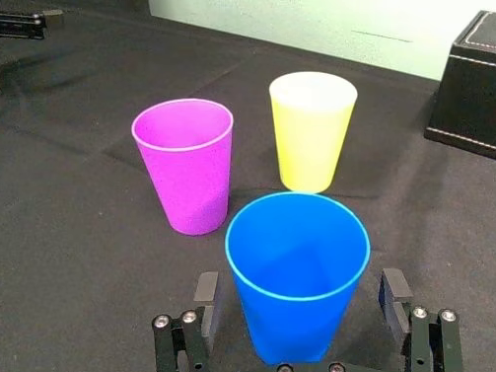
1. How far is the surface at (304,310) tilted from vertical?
7 degrees.
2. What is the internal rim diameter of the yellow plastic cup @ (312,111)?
60 mm.
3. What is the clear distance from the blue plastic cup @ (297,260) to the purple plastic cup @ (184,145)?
56 mm.
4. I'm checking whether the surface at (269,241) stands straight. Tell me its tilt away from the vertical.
5 degrees.
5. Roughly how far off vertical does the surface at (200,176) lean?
8 degrees.
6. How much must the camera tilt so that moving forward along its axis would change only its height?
50 degrees.
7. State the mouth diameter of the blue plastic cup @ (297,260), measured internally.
60 mm.
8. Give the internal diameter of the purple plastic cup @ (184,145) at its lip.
61 mm.
